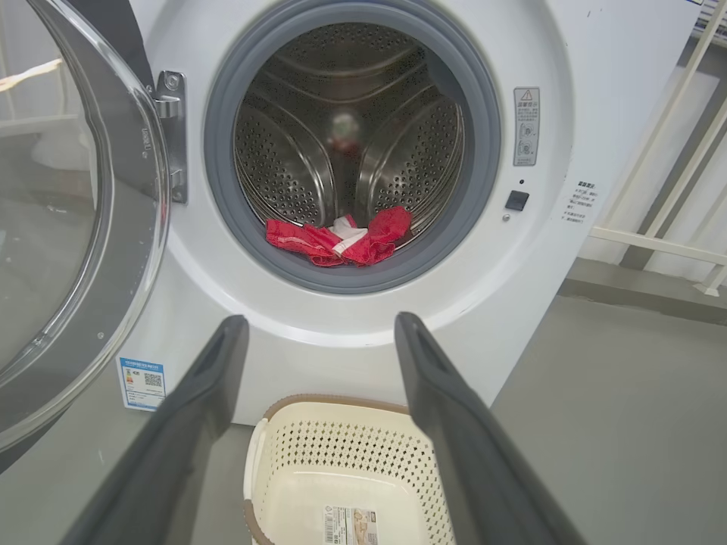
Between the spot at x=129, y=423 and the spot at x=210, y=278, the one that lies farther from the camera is the spot at x=129, y=423.
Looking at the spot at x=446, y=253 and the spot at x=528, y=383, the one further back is the spot at x=528, y=383.
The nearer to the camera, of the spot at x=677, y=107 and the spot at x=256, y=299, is the spot at x=256, y=299.
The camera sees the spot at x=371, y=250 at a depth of 549 mm.
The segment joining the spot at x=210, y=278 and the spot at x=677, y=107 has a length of 1573 mm.
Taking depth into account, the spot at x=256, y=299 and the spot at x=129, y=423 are 330 mm apart.
